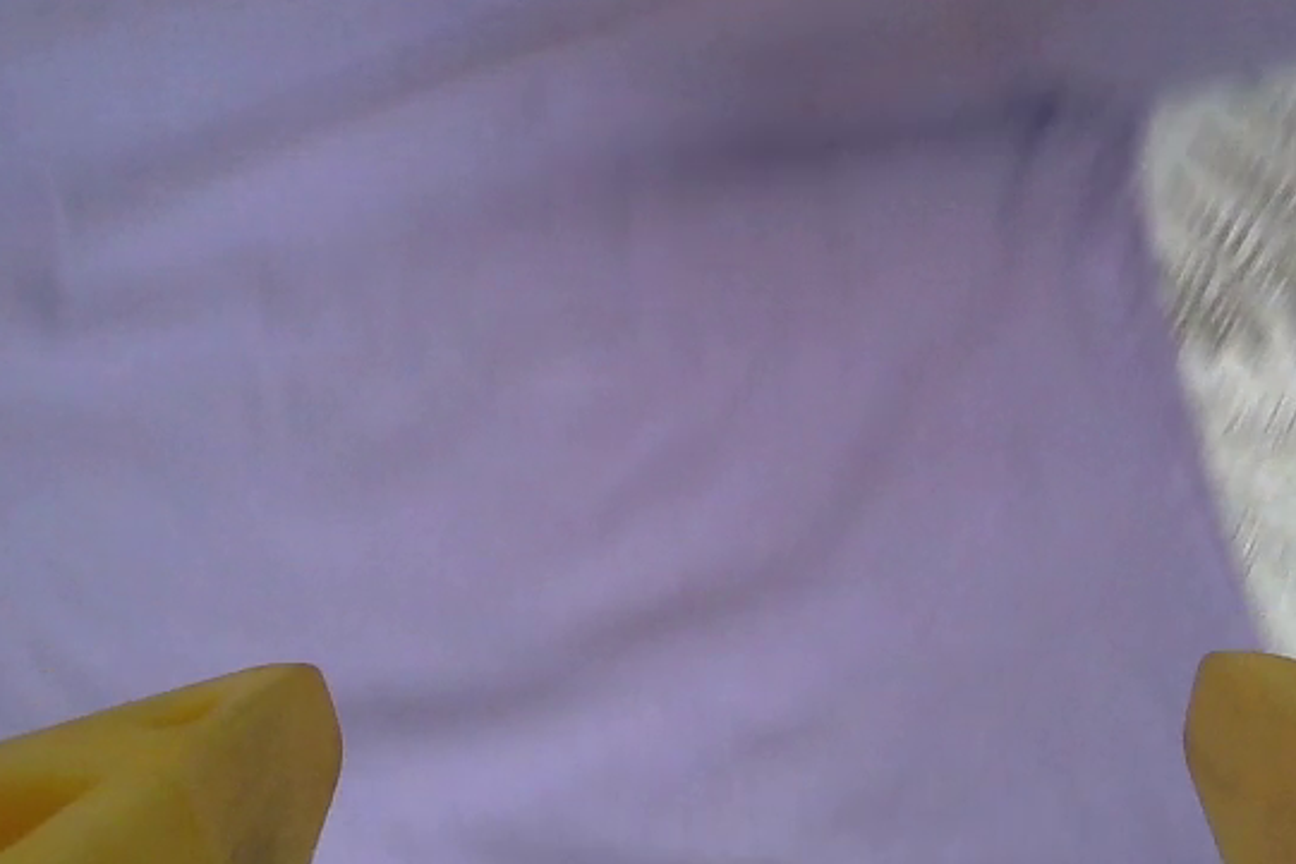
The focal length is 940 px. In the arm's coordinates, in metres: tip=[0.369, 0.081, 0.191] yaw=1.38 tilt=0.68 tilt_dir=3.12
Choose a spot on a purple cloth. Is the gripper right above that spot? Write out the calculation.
Purple cloth: at (566, 276)
Where the gripper would land: (844, 613)
Gap right in the picture ~ -0.081 m
Gap up in the picture ~ 0.103 m
Picture right, in the arm's axes = (cos(yaw), sin(yaw)) = (cos(1.38), sin(1.38)) = (0.190, 0.982)
Picture up, in the arm's axes = (-sin(yaw), cos(yaw)) = (-0.982, 0.190)
Move = gap right * picture right + gap up * picture up = -0.081 * (0.190, 0.982) + 0.103 * (-0.982, 0.190) = (-0.117, -0.060) m
New position = tip + move = (0.369, 0.081) + (-0.117, -0.060) = (0.252, 0.021) m
Distance to move = sqrt((-0.117)**2 + (-0.060)**2) = 0.131 m
Lined up (within 0.02 m)? 0.131 >= 0.02, so no
